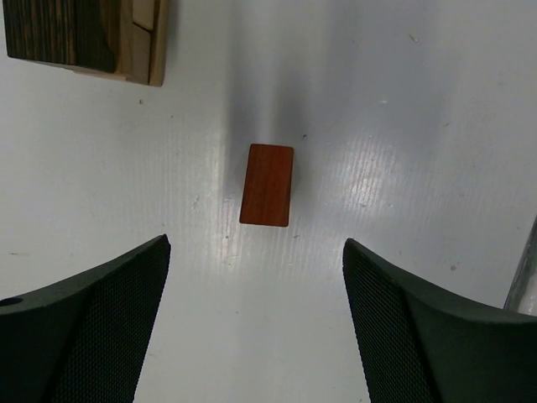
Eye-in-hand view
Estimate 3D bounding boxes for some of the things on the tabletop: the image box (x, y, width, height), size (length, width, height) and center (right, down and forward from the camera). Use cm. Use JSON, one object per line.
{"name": "reddish-brown wooden block", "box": [239, 144, 55, 83], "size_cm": [4.2, 2.9, 4.2], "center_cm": [0.0, -1.2, 20.9]}

